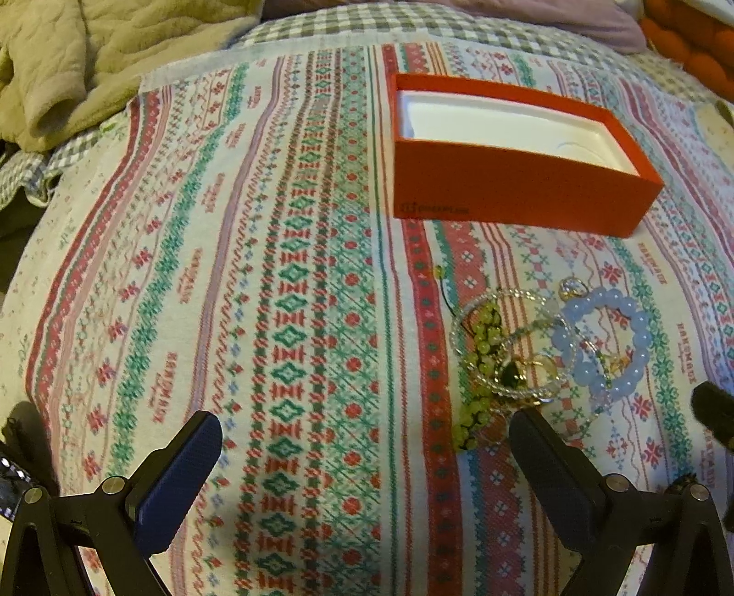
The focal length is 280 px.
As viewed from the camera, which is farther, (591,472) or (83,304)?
(83,304)

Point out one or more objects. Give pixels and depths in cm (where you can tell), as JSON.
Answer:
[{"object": "cloth", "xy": [206, 274], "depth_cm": 17.4}, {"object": "crumpled beige blanket", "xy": [92, 55]}, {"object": "open red box", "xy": [518, 195], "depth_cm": 16.9}, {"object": "green bead strand", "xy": [483, 344]}, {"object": "pale blue bead bracelet", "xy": [637, 330]}]

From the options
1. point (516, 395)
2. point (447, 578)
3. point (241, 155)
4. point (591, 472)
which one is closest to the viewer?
point (591, 472)

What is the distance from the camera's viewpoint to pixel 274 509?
0.371 feet

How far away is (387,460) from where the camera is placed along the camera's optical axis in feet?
0.404

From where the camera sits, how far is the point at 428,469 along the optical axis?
4.73 inches

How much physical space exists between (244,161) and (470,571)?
291 mm

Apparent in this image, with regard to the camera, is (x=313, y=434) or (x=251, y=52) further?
(x=251, y=52)

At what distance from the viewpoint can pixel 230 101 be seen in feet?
0.963

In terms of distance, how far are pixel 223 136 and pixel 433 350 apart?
26.5 centimetres

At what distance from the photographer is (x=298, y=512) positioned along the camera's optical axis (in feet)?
0.368

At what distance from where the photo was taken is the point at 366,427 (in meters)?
0.131

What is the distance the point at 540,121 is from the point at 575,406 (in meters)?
0.197

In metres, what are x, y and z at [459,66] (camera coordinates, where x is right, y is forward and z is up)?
(0.095, 0.262, 0.246)

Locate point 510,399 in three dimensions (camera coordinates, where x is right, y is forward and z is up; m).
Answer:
(0.064, 0.132, -0.041)

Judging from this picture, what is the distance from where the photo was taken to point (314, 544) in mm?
105

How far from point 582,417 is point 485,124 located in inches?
7.41

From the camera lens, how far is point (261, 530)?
0.108 metres
